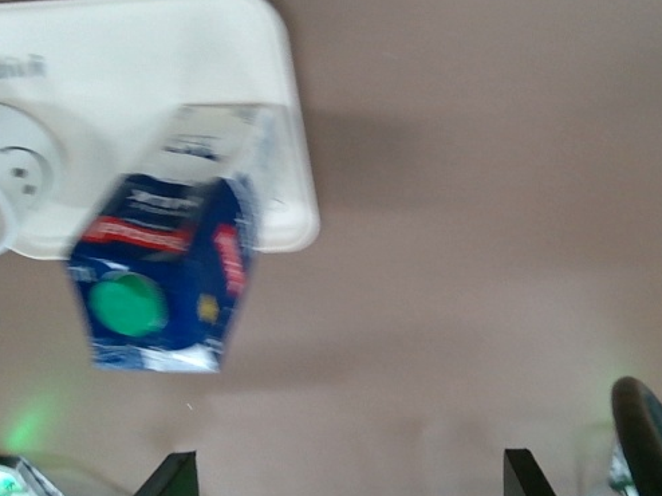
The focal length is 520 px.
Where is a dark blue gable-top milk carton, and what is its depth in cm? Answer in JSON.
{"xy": [160, 263], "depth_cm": 25.3}
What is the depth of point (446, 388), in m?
0.62
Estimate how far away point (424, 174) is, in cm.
43.7
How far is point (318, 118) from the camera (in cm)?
40.9
